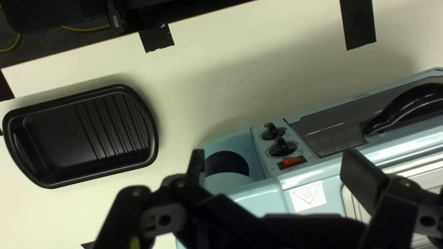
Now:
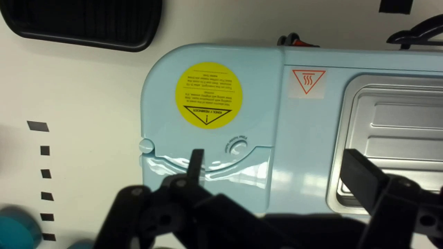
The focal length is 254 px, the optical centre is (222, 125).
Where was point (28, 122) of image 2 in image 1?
[81, 244]
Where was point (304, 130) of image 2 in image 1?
hidden
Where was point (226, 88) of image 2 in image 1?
hidden
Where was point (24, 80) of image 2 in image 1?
[64, 215]
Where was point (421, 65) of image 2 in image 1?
[400, 151]
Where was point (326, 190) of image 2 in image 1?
out of view
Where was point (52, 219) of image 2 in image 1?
out of view
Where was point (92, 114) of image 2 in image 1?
hidden
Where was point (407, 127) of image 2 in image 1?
hidden
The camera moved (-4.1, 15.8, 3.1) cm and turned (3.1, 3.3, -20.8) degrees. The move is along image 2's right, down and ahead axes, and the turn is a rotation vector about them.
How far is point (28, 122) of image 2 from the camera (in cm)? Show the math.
Same point in image 1: (81, 244)
Lens distortion: small
With the camera's turn undone = (81, 244) rotated by (-3.1, -3.3, 20.8) degrees = (20, 201)
Disparity in y = 201 − 122 = 79 px
Pixels from centre = 201 − 125 = 76 px
Depth = (focal length × move down − pixels from centre × move ahead) / disparity = (254 × 15.8 − 76 × 3.1) / 79 = (4013.2 − 235.6) / 79 = 3777.6 / 79 = 47.8 cm
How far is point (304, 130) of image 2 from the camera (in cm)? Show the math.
Same point in image 1: hidden, so can't triangulate
Depth by eye ≈ 25.6 cm
